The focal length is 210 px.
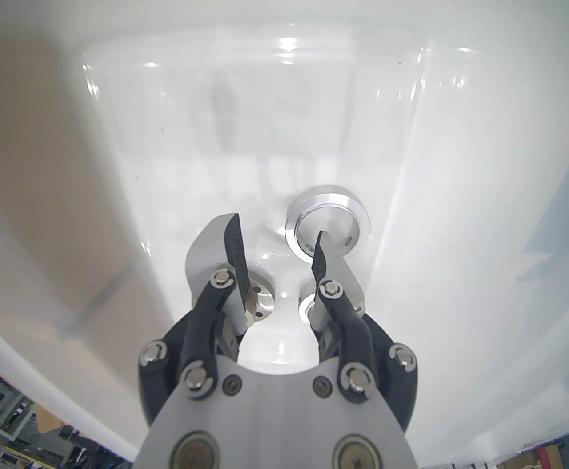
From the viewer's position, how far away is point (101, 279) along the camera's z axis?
128 millimetres

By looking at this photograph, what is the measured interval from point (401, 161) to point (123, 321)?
0.207m

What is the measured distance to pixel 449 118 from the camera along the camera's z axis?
0.101 metres

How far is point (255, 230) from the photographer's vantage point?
0.474 feet

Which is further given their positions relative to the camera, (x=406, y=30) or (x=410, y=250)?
(x=410, y=250)

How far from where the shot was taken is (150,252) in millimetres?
161

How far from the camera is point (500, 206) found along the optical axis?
120 millimetres

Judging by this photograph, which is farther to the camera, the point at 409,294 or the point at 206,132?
the point at 409,294

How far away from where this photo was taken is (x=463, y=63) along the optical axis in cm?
8.9

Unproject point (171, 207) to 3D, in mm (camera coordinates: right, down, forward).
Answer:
(-70, -20, 141)

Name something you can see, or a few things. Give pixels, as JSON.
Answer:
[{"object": "clear plastic tray", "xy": [132, 146]}, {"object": "silver metal ring", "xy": [327, 209]}]

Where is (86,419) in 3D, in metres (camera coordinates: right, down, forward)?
(-0.117, 0.112, 0.116)

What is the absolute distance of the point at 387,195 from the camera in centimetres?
12.4

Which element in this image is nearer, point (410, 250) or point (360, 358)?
point (360, 358)

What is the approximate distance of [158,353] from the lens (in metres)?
0.069

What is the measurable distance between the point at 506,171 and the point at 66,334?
25.7 cm

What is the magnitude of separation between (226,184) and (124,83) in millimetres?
73

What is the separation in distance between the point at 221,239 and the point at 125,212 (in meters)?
0.088
